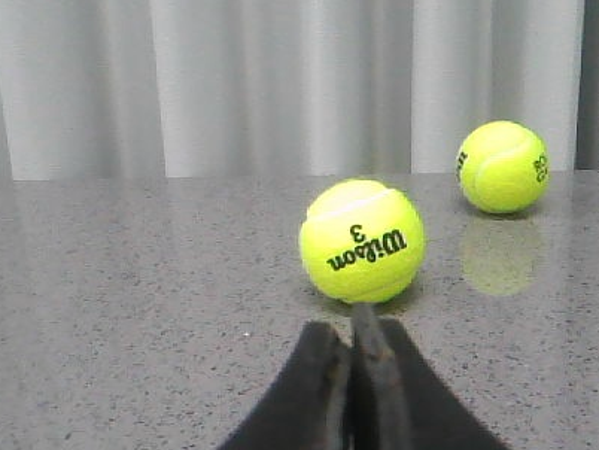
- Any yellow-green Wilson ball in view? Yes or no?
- yes
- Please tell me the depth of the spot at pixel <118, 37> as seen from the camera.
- Depth: 68.1cm.
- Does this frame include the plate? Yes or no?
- no
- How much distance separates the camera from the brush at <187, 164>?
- I can't answer that: there isn't a brush in the photo.
